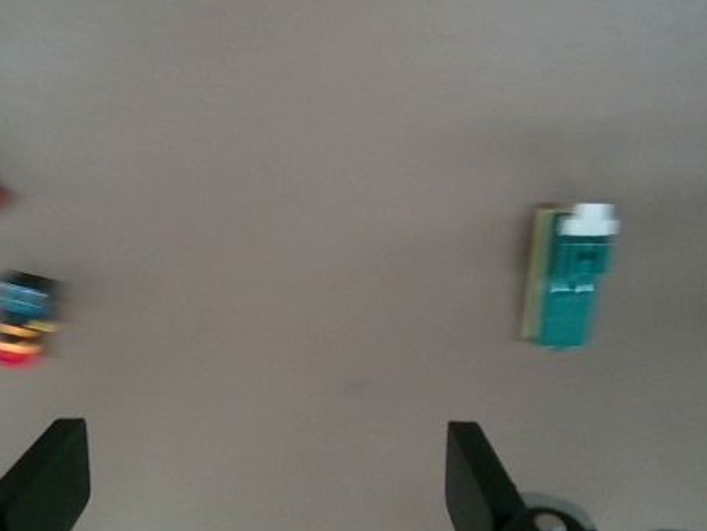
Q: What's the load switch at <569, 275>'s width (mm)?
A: 61 millimetres
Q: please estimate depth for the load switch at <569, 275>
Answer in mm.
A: 511 millimetres
